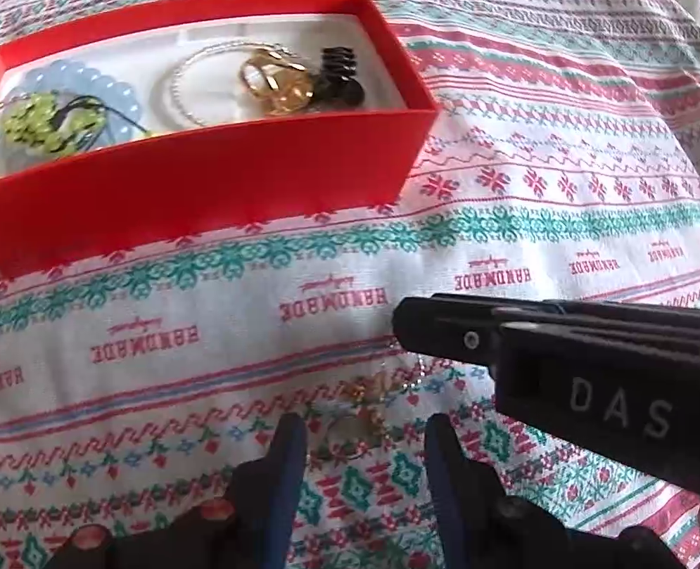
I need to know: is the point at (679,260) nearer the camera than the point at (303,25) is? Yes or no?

no

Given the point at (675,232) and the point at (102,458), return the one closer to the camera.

the point at (102,458)

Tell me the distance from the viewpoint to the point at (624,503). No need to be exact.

14 centimeters

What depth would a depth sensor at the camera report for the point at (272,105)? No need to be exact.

15 centimeters

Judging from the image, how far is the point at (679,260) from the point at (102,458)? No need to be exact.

31 centimeters

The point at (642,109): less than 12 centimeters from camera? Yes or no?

no

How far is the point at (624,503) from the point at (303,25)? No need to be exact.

25 centimeters

